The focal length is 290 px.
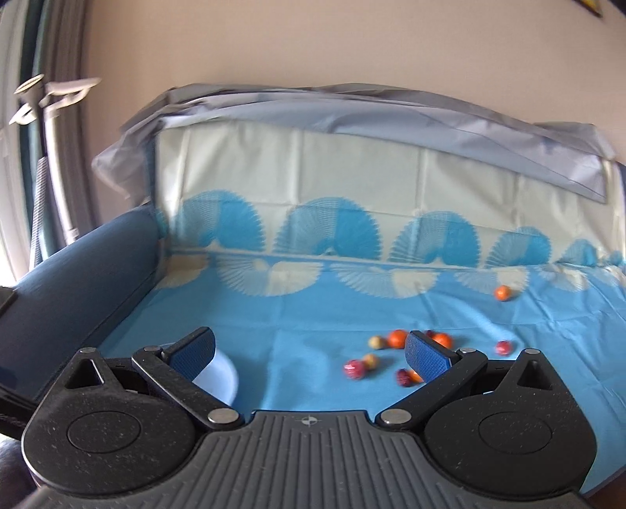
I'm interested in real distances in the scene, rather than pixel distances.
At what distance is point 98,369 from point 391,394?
1.393 ft

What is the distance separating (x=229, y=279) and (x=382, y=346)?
0.404 m

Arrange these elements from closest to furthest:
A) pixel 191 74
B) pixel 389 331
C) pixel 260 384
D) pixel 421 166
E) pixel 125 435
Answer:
pixel 125 435 → pixel 260 384 → pixel 389 331 → pixel 421 166 → pixel 191 74

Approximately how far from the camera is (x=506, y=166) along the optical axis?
65.0 cm

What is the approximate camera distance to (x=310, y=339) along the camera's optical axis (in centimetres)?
53.3

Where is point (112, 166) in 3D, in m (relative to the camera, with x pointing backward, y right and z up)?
(-0.663, -0.572, 0.276)

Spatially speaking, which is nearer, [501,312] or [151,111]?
[501,312]

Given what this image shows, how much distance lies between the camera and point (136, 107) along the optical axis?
0.786m

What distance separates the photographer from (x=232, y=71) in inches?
29.11

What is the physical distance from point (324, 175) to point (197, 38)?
2.166ft

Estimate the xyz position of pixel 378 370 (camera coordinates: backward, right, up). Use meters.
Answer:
(-0.459, 0.113, -0.180)

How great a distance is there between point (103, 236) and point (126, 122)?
357mm

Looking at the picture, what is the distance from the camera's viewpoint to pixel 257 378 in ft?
1.432

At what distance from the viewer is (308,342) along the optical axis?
526mm

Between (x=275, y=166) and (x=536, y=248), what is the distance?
805 millimetres

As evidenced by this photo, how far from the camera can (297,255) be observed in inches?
29.27

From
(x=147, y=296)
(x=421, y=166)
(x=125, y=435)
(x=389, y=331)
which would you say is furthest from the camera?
(x=421, y=166)

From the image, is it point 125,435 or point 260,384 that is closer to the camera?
point 125,435

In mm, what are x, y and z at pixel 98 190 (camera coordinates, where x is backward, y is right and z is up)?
(-912, -846, 290)

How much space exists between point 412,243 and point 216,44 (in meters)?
0.859

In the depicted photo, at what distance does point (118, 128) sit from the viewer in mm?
815

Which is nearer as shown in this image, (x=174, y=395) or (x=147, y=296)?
(x=174, y=395)

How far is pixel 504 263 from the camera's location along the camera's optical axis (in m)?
0.724
